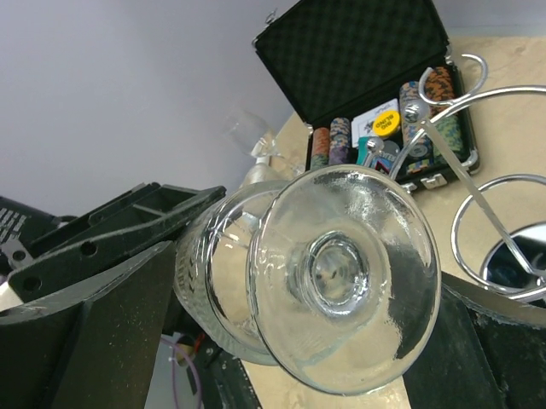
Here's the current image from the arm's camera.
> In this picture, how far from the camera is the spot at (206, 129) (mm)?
Approx. 849 millimeters.
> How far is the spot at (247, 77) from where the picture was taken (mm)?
Approx. 840 millimeters.
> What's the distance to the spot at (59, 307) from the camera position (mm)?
Approx. 78 millimeters.
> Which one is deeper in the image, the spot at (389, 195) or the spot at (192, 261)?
The spot at (192, 261).
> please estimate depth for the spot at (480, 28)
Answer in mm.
Approx. 568 millimeters.
